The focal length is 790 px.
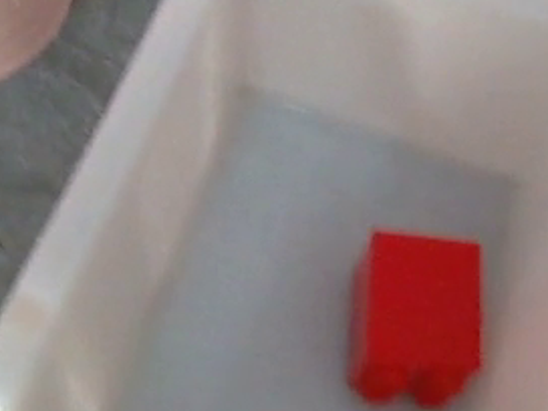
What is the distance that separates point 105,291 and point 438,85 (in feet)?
0.378

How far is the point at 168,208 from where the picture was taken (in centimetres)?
22.1

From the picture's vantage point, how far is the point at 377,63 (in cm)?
23.7

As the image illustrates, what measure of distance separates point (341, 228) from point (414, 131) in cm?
4.1

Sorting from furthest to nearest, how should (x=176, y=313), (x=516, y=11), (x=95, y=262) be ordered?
(x=176, y=313)
(x=516, y=11)
(x=95, y=262)

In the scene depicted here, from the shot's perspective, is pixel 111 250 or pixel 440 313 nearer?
pixel 111 250

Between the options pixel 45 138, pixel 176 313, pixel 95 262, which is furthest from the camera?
pixel 45 138

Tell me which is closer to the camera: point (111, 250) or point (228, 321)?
point (111, 250)

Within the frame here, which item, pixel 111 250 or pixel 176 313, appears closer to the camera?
pixel 111 250

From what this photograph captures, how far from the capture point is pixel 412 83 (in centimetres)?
23.9

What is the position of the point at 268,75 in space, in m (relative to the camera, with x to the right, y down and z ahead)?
(-0.001, -0.042, 0.262)

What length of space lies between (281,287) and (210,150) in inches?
1.90

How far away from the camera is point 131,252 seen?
19.7 centimetres

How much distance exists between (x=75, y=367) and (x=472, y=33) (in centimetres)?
13.2

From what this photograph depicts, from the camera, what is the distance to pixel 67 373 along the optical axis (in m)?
0.176

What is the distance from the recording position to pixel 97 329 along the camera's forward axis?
0.623 ft

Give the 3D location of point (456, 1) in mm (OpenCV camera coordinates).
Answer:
(48, -53, 206)

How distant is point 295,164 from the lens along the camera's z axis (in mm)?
262

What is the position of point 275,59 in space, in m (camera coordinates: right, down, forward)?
(0.001, -0.045, 0.252)

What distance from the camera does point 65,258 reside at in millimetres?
164

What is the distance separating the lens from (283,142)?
10.42 inches

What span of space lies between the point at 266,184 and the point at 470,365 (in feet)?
0.296

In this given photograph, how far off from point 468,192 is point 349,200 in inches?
1.61
